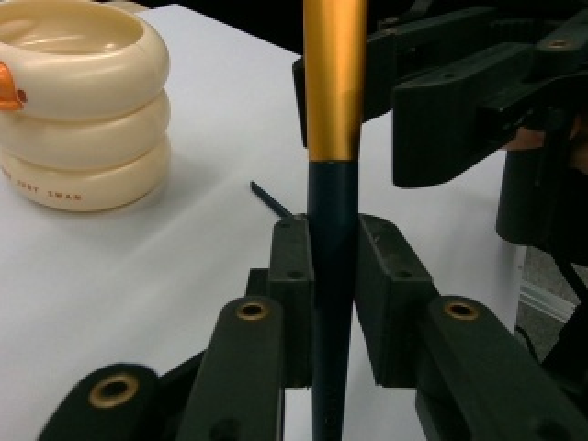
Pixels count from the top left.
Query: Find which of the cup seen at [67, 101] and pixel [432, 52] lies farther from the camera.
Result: cup seen at [67, 101]
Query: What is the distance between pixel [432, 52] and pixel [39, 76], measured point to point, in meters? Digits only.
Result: 0.174
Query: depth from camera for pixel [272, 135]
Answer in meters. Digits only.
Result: 0.359
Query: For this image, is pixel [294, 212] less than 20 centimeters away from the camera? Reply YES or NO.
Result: NO
